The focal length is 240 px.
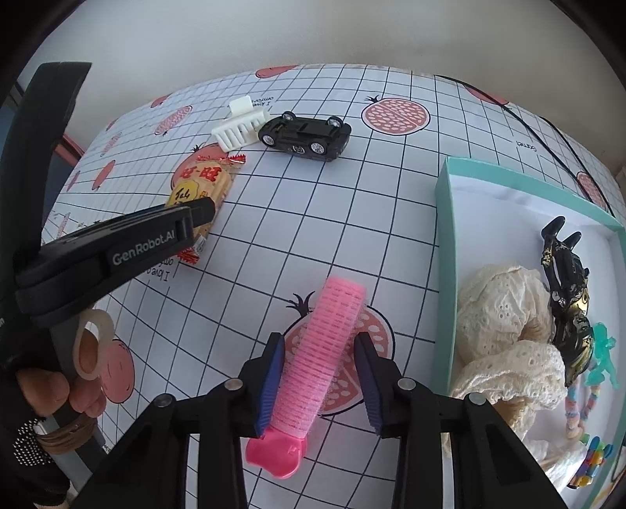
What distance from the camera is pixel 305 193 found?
0.548 ft

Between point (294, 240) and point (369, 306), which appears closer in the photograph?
point (369, 306)

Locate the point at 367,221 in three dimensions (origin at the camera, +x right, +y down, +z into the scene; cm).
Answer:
(3.2, -3.6, 15.2)

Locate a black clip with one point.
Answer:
(567,282)

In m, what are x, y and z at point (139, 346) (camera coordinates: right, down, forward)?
(-0.148, 0.058, 0.154)

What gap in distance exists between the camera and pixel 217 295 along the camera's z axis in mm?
154

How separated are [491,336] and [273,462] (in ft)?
0.397

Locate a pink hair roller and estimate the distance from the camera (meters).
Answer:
(340, 309), 0.119 meters

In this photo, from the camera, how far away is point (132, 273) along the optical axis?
0.224 ft

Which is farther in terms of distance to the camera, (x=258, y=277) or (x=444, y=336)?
(x=258, y=277)

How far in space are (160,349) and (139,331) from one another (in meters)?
0.033

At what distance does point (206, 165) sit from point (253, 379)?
0.164 meters

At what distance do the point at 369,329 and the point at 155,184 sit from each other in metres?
0.264

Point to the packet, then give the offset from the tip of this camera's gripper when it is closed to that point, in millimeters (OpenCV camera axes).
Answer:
(204, 184), offset (-87, -106, 29)

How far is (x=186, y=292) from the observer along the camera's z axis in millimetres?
160

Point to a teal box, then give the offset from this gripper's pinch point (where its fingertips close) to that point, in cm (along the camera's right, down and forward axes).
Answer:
[444, 235], offset (7.2, -6.0, -0.5)

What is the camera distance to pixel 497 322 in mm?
86

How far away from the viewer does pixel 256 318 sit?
144mm

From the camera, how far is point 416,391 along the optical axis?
0.230 ft

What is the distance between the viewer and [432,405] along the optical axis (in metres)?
0.062

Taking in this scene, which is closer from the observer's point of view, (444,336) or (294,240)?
(444,336)
